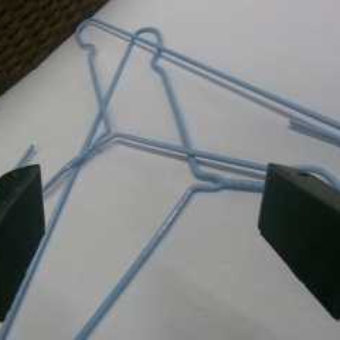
The actual distance between pixel (84, 228) and pixel (125, 139) is close to 3.3 inches.
Between pixel (243, 228) and pixel (126, 156), the one that comes first in depth is pixel (243, 228).
In this image, the depth of pixel (58, 219) is roughly 8.8 inches.
Pixel (261, 173) lies at roughly 8.3 inches from the camera.
Pixel (125, 139) lies at roughly 10.1 inches from the camera.
The camera is separated from pixel (84, 228) by 8.4 inches.
The estimated depth of pixel (94, 17) from the camera is 15.5 inches.
